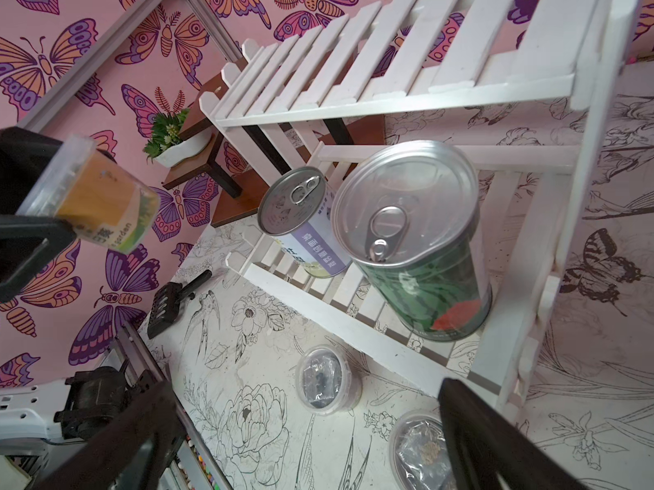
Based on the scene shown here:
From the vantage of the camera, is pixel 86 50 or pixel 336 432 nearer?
pixel 336 432

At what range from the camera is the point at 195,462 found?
416 mm

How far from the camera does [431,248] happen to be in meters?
0.123

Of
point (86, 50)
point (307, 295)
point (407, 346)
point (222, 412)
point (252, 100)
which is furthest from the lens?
point (86, 50)

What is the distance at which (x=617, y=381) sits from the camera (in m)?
0.260

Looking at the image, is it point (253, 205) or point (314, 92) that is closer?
point (314, 92)

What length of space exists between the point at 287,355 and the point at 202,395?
0.592ft

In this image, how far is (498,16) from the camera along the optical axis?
13.4cm

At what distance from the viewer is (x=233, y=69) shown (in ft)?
0.926

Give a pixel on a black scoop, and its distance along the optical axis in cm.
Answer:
(173, 302), 59.7 cm

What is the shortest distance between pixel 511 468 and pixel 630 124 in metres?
0.471

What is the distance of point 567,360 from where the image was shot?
0.281 meters

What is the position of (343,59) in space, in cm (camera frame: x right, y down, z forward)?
(1.1, -12.0, 19.1)

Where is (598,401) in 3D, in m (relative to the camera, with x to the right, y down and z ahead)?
(0.235, 0.127, 0.260)

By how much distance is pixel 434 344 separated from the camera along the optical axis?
216 millimetres

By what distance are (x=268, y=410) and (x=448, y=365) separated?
0.977 ft

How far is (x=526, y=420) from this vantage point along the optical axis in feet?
0.899

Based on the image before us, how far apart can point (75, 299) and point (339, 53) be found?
2.560 ft
